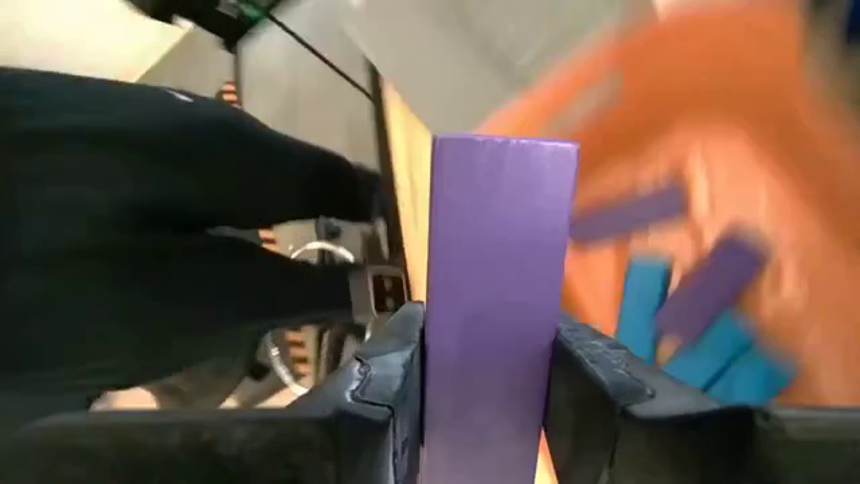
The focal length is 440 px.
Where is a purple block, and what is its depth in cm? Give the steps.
Position in the image: (503, 176)
Edges: (427, 308), (559, 314)
Apparent size = sqrt((559 - 427)^2 + (314 - 308)^2) = 132 px
Physical size ≈ 2.5 cm
Depth = focal length * physical size / apparent size = 440 * 2.5 / 132 = 8.3 cm
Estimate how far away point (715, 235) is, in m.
0.28
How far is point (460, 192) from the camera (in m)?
0.08
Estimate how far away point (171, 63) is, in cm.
240.9
